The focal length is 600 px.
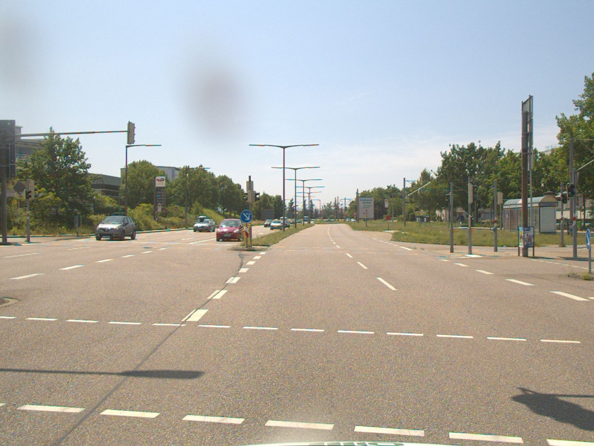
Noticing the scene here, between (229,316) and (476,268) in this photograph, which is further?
(476,268)

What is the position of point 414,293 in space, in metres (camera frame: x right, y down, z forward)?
(2.51, 1.43, 12.68)

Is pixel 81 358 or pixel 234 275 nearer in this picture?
pixel 81 358

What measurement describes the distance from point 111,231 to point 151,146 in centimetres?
2567

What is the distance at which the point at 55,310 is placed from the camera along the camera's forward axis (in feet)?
33.5

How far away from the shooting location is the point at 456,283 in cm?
1498

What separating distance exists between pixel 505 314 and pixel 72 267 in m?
14.1

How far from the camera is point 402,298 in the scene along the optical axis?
1184 centimetres

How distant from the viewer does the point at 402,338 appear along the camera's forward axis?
783 centimetres

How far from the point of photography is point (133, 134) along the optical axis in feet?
112

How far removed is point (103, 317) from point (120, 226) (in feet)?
105

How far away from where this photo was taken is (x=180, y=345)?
746cm

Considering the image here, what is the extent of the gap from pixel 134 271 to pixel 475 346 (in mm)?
12300

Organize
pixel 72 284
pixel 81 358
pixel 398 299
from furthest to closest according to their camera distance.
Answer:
pixel 72 284 > pixel 398 299 > pixel 81 358

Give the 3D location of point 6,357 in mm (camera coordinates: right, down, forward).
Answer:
(-3200, 1416, 6780)

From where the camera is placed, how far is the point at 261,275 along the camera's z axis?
661 inches

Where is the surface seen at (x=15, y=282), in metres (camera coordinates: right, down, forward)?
(-6.65, 1.33, 14.51)

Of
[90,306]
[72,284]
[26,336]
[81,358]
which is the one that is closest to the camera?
[81,358]

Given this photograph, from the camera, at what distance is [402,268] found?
1982 cm

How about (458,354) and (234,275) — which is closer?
(458,354)

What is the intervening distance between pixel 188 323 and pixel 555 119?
61778 millimetres

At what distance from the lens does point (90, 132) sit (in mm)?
33992

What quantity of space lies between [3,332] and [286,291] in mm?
5941
